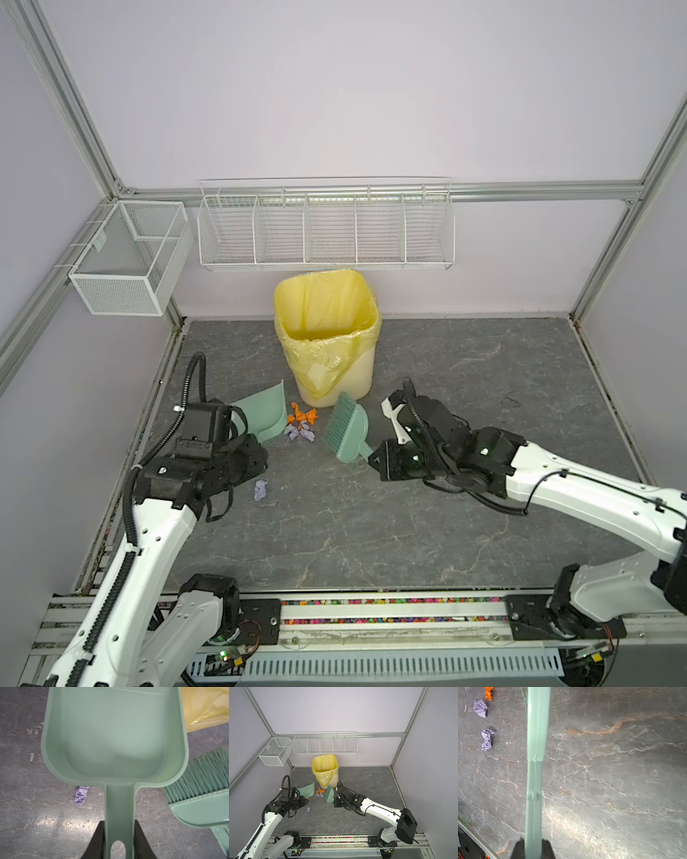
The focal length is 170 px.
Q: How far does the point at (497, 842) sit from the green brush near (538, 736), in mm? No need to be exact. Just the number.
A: 310
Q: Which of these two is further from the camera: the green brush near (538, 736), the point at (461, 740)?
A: point at (461, 740)
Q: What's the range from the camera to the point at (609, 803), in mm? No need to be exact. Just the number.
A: 254
